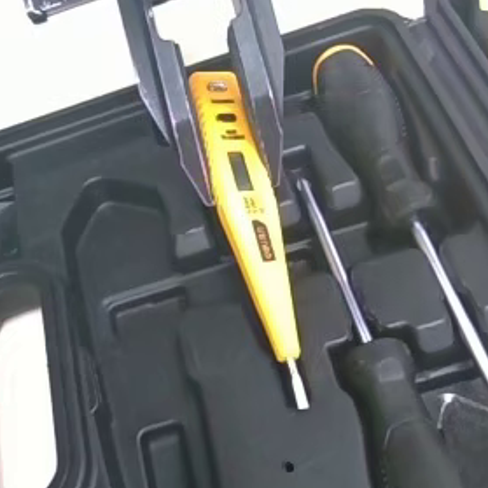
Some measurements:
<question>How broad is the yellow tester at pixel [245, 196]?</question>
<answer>1.6 cm</answer>
